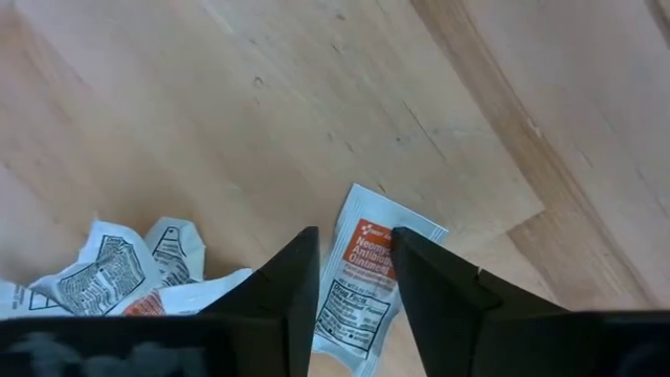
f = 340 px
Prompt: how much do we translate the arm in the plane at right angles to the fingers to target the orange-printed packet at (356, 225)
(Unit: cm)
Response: 0.5 cm to the left, then 1.6 cm up

